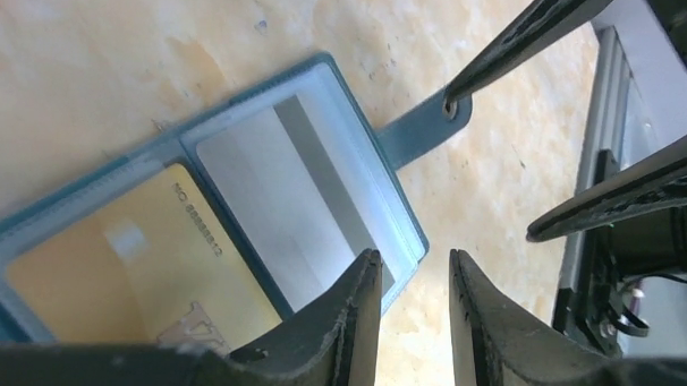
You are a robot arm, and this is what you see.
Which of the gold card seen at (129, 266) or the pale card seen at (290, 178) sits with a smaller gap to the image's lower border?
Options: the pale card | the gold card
the gold card
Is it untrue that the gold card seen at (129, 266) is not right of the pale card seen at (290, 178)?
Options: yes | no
no
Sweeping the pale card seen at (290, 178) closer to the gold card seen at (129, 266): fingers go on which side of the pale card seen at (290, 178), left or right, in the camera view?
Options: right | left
right
